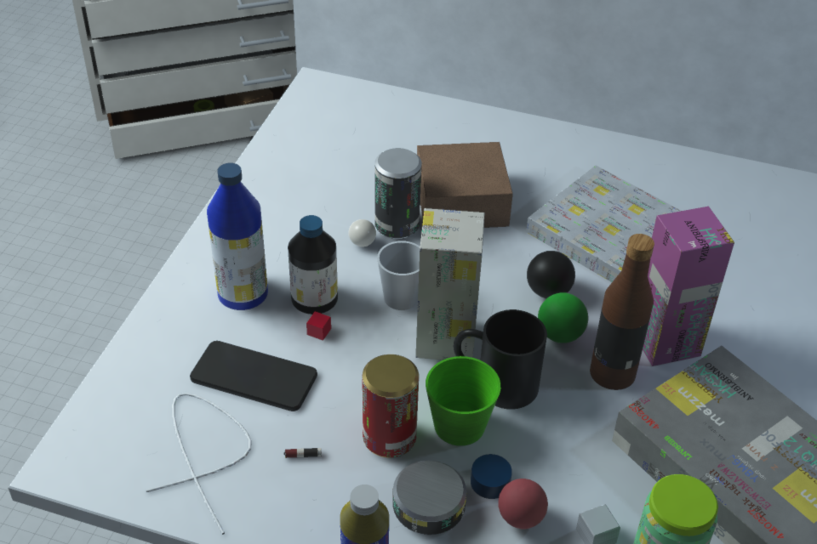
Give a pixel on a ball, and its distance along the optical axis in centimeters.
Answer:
[551,274], 155.9 centimeters

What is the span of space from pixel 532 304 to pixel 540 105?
440 mm

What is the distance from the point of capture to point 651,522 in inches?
47.70

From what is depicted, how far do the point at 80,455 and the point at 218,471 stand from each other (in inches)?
6.70

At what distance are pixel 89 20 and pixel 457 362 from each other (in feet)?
5.002

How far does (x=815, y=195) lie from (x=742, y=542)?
2.264 ft

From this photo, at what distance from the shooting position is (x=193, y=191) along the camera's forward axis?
2752 millimetres

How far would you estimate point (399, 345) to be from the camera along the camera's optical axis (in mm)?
1536

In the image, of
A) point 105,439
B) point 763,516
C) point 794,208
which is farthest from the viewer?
point 794,208

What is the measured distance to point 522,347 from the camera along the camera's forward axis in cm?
148.7

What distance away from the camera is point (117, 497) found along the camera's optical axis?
4.441ft

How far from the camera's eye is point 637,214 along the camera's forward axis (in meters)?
1.692

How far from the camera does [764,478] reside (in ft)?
4.340

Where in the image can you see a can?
(390, 405)

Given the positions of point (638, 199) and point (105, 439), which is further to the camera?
point (638, 199)

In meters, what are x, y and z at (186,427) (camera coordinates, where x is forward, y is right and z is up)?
(1.430, -0.274, -0.193)

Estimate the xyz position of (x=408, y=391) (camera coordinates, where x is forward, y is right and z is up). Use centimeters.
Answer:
(132.5, 0.0, -13.7)

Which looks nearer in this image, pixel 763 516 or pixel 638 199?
pixel 763 516

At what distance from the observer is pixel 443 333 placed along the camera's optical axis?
58.40 inches
